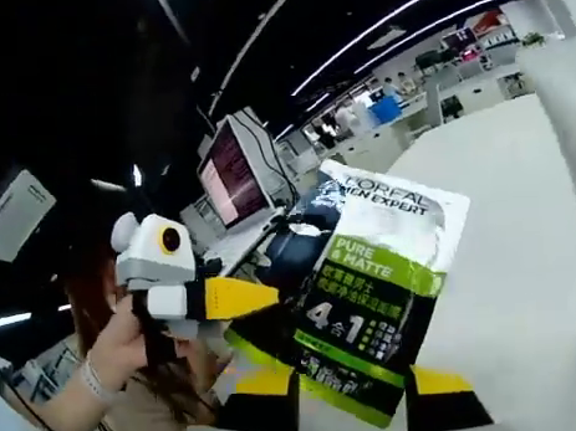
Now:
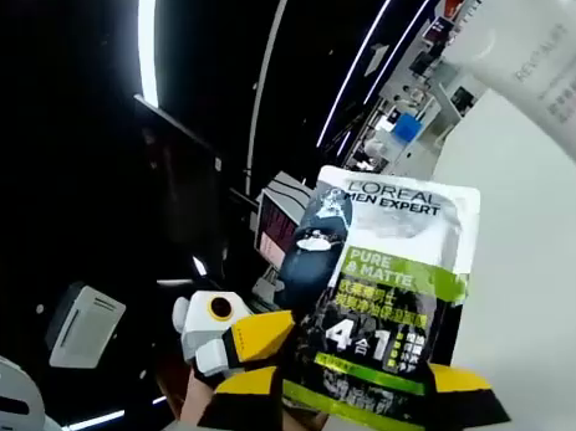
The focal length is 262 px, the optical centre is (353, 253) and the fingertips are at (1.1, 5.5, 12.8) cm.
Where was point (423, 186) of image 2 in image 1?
[415, 188]
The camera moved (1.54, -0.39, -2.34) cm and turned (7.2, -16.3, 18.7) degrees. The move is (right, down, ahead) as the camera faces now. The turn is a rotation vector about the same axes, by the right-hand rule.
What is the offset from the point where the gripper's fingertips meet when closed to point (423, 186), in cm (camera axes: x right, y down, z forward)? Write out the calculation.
Same point in image 1: (415, 188)
Lens distortion: small
With the camera's turn undone = (415, 188) rotated by (-7.2, 16.3, -18.7) degrees = (475, 187)
Shift in x = 475 − 423 = 52 px
Pixels from centre = 475 − 353 = 122 px
Depth = (focal length × move right − pixels from centre × move ahead) / shift = (262 × 1.54 − 122 × (-2.34)) / 52 = (403.48 − (-285.48)) / 52 = 688.96 / 52 = 13.2 cm
Right of the camera ≈ 3.7 cm
Down from the camera ≈ -3.5 cm
From the fingertips = (right, down, depth) − fingertips = (3.7, -3.5, 13.2) − (1.1, 5.5, 12.8) = (2.6, -9.0, 0.4) cm
Between the fingers? no
